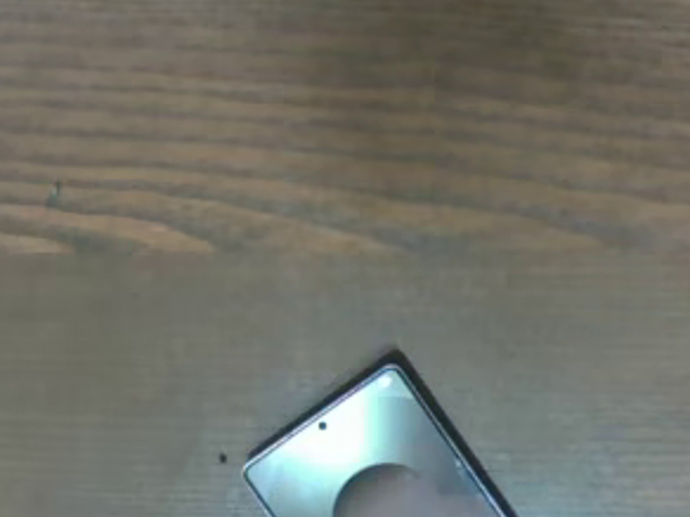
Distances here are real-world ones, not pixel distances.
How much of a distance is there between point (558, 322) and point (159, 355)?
165 millimetres

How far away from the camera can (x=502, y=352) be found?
311 mm

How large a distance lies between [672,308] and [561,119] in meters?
0.092

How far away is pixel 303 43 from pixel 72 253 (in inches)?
5.12

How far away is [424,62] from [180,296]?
141mm

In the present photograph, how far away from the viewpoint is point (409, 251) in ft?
1.047

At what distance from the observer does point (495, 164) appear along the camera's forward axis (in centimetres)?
31.9

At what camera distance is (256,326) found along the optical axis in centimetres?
32.3

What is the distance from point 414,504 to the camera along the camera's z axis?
30.0cm

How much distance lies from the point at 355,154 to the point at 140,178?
0.295ft

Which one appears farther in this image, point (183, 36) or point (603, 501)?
point (183, 36)

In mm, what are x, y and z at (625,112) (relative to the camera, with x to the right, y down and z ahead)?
(118, -62, 315)

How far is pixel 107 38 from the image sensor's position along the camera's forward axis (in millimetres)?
342

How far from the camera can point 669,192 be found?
31.0 cm

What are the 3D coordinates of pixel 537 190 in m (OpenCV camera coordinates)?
(0.081, -0.029, 0.316)

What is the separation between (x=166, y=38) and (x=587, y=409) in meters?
0.234

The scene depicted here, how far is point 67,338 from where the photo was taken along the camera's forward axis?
33.0 cm

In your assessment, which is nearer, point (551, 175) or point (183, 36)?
point (551, 175)

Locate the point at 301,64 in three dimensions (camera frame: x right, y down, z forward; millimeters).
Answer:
(-17, -81, 332)

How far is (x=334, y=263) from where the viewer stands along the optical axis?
0.322 meters
